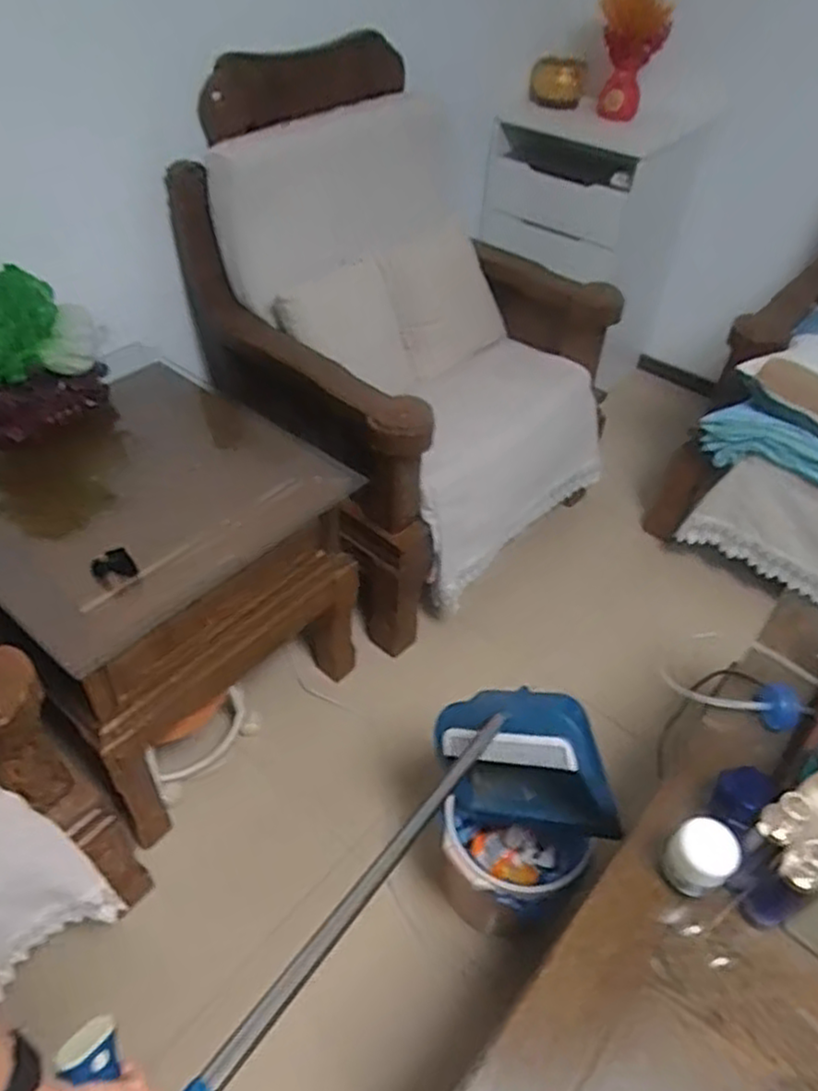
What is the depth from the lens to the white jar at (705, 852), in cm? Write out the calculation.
Edges: (728, 827), (670, 886)
Actual size across the view ≈ 10.1 cm
Size in the image = √((728 − 670)² + (886 − 827)²) = 83 px
Focal length ≈ 740 px
Distance from the camera = focal length × actual size / size in the image = 740 × 10.1 / 83 = 90.0 cm
